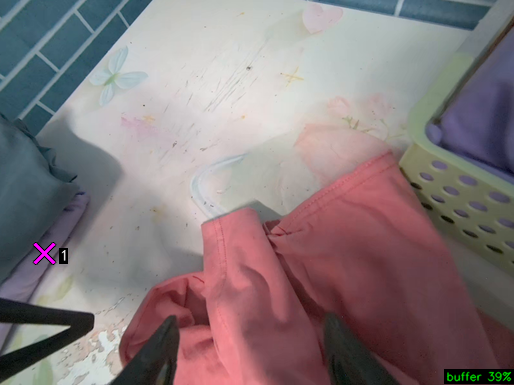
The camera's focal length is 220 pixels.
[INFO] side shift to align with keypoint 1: left by 0.211 meters
